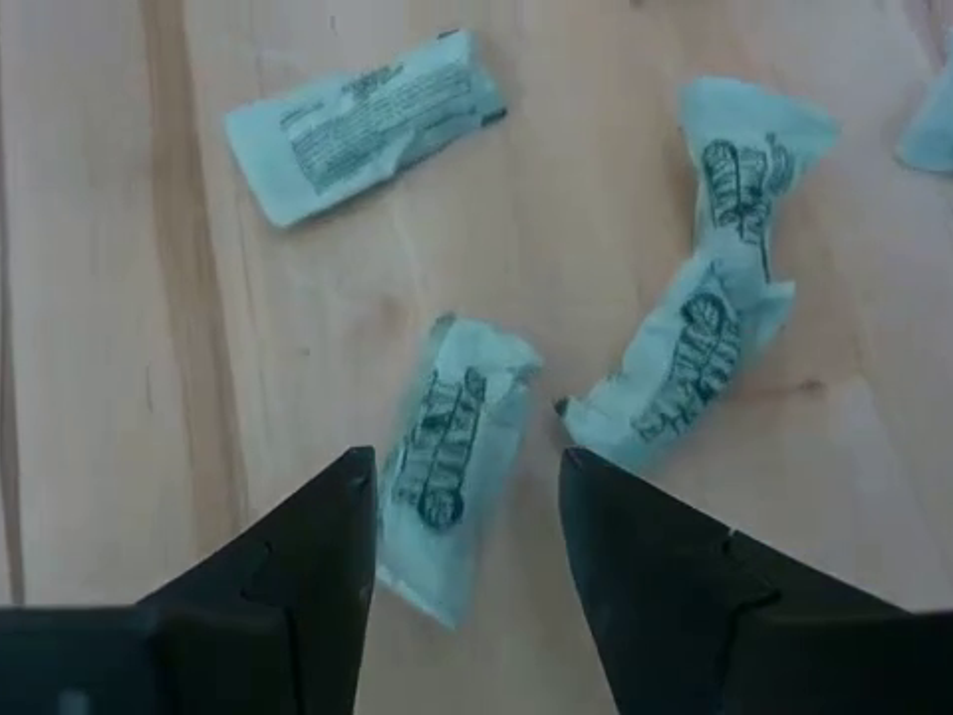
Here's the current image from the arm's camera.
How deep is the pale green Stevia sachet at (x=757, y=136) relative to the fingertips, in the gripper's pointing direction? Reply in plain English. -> To be level with the pale green Stevia sachet at (x=757, y=136), the gripper must still advance 4.7 centimeters.
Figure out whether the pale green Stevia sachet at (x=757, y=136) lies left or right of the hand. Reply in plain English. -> Relative to the gripper, the pale green Stevia sachet at (x=757, y=136) is on the right.
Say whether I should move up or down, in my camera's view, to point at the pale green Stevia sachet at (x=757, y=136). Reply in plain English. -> As shown by the wrist cam, the gripper reaches the pale green Stevia sachet at (x=757, y=136) in aim by moving up.
